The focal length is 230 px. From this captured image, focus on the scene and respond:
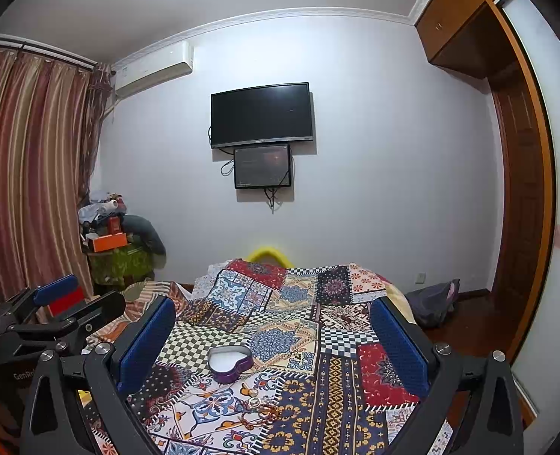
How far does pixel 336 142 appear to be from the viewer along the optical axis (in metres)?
1.500

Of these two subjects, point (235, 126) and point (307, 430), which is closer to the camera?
point (307, 430)

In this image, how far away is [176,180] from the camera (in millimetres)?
1689

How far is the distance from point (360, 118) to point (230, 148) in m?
0.959

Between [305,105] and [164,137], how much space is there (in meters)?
1.146

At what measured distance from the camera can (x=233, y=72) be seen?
4.891 ft

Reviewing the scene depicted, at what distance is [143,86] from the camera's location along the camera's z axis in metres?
1.588

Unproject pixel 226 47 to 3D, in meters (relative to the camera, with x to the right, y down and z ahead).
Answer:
(-0.421, -1.487, 1.454)

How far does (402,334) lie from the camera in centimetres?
8.2

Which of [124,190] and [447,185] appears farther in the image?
[124,190]

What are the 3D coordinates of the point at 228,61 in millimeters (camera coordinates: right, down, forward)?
(-389, -1327, 1476)

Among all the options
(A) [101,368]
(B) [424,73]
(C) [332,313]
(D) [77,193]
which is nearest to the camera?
(A) [101,368]

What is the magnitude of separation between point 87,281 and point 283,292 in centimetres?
169.0

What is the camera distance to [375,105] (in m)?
1.409

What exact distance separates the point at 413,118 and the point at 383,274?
3.928 feet

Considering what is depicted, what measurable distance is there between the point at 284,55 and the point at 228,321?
1.784m

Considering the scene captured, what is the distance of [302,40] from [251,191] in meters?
1.301

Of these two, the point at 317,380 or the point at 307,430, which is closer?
the point at 307,430

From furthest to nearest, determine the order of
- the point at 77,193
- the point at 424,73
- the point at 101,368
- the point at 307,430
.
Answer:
the point at 77,193
the point at 424,73
the point at 307,430
the point at 101,368

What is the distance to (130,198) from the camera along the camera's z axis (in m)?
1.763

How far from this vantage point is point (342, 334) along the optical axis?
1.709ft

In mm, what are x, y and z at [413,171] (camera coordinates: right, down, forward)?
(971, -412, 1449)

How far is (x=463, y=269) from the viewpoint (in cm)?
149.6
